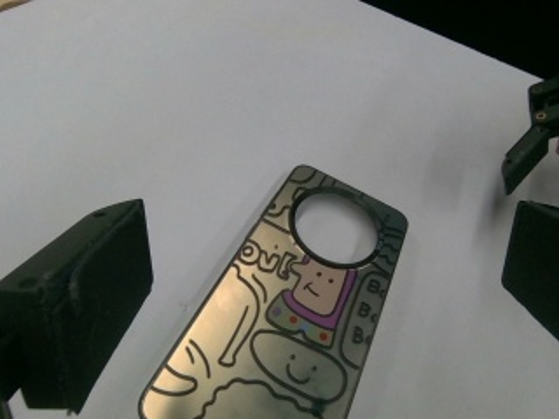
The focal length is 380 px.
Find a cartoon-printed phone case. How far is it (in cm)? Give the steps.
Position in the image: (266, 357)
Endpoints: (218, 279), (359, 373)
Size in the image = sqrt((359 - 218)^2 + (373 - 279)^2) = 169 px
Physical size ≈ 7.8 cm
Distance = focal length * physical size / size in the image = 380 * 7.8 / 169 = 17.5 cm
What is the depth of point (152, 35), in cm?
31.1
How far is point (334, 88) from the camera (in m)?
0.32
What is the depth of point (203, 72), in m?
0.30
